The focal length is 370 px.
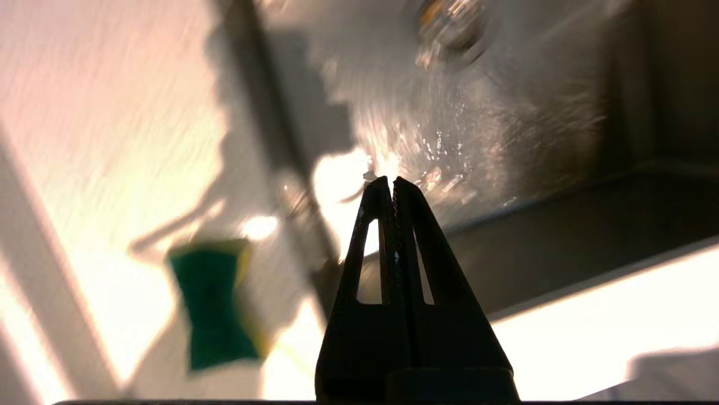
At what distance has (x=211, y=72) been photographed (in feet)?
0.867

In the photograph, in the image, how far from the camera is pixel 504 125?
50.1 centimetres

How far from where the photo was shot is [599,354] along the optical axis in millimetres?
321

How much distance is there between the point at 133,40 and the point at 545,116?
48.9 centimetres

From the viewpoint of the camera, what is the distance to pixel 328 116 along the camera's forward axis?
46.5 centimetres

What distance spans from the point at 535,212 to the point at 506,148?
0.096 m

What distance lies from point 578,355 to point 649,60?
1.275 feet

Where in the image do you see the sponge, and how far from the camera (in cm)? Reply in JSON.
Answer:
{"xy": [217, 304], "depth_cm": 27.5}

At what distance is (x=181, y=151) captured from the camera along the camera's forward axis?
0.263 m

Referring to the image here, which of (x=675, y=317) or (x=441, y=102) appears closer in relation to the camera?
(x=675, y=317)

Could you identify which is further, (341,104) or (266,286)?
(341,104)

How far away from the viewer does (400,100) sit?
18.77 inches

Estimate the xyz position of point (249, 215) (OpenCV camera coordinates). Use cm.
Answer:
(-8.3, 0.5, 27.4)

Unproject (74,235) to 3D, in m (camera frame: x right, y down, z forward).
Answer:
(-0.204, 0.019, 0.259)

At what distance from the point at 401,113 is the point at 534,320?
295 millimetres

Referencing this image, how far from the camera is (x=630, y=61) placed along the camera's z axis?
0.484m

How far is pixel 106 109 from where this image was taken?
252 millimetres
